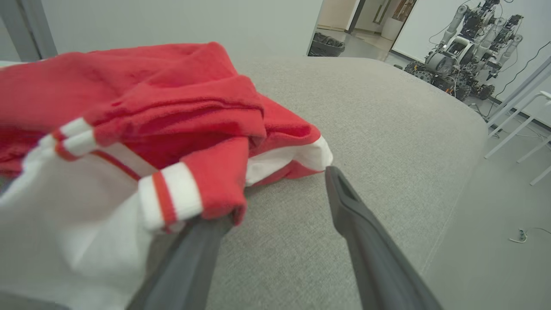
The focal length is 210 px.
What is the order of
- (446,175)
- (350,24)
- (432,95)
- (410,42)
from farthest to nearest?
1. (350,24)
2. (410,42)
3. (432,95)
4. (446,175)

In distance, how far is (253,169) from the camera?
0.172 meters

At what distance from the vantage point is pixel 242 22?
75.7 cm

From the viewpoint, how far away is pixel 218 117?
0.098 meters

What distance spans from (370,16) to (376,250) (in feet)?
15.336

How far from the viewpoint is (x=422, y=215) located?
0.228m

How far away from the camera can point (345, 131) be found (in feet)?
1.003

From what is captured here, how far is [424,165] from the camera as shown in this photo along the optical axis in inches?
11.82

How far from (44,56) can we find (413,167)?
2.597 ft

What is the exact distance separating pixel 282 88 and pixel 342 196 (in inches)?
11.81

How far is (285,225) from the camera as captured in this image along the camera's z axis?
0.174 meters

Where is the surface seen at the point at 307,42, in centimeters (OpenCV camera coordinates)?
(15.4, -53.1, 101.1)

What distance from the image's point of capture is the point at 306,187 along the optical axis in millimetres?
209

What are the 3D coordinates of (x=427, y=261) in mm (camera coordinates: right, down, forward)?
(140, 100, 190)

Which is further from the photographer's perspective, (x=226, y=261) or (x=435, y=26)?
(x=435, y=26)

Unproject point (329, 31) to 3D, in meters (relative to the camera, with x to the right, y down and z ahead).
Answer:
(0.864, -1.949, 3.357)

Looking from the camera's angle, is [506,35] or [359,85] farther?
[506,35]

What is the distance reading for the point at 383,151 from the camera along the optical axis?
29.7 cm

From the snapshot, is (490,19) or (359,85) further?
(490,19)

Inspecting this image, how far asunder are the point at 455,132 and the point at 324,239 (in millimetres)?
442

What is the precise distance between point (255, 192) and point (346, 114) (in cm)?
22.9

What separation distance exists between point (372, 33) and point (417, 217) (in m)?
4.759

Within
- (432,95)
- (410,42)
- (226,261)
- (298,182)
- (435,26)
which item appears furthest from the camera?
(410,42)
